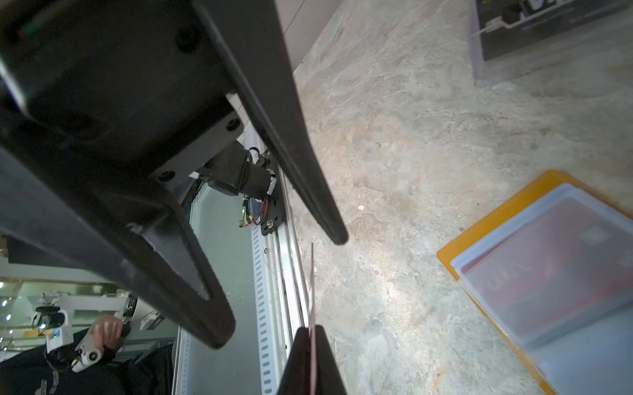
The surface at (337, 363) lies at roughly 0.27 m from the camera.
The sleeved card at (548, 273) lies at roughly 0.15 m from the camera.
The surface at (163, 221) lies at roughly 0.10 m from the camera.
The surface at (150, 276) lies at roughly 0.06 m from the camera.
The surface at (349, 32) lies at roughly 0.41 m from the camera.
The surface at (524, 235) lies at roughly 0.17 m from the camera.
